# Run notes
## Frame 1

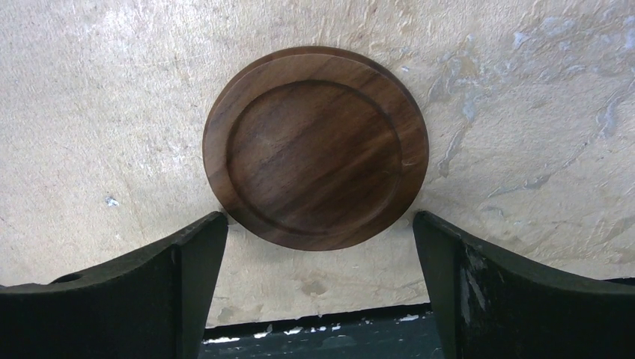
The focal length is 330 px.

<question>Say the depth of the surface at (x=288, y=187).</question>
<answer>Roughly 13.6 cm.</answer>
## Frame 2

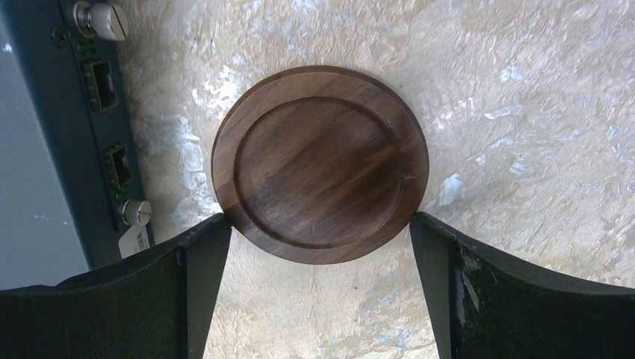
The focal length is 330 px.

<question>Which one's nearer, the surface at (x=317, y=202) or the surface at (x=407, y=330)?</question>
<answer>The surface at (x=317, y=202), I think.</answer>
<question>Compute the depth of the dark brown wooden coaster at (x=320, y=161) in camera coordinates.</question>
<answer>It's 13.0 cm away.</answer>
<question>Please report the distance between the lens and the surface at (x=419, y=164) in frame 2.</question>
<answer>The surface at (x=419, y=164) in frame 2 sits about 13.0 cm away.</answer>
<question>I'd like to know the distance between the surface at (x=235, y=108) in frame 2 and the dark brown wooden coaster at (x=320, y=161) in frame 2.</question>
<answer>That's roughly 3.8 cm.</answer>
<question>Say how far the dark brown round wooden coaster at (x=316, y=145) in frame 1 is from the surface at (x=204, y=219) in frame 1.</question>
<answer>Around 5.4 cm, point to point.</answer>
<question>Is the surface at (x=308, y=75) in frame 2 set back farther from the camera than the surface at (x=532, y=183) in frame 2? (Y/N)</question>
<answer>N</answer>
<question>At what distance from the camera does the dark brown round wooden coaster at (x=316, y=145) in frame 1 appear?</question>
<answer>12.7 cm, roughly.</answer>
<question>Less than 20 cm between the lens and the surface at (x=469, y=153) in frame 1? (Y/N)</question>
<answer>Y</answer>
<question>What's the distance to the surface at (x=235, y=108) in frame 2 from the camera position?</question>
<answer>12.1 cm from the camera.</answer>
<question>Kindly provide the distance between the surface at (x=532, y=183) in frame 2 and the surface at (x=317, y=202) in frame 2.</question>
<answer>approx 9.6 cm</answer>
